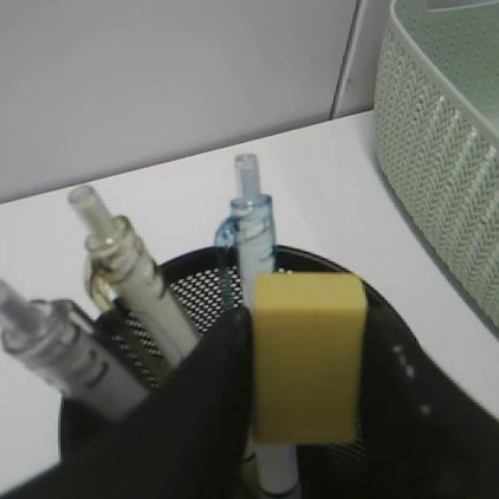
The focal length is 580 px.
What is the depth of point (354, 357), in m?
0.11
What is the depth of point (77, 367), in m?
0.11
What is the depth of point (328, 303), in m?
0.10
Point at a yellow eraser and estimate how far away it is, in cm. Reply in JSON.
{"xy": [309, 315], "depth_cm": 10.4}
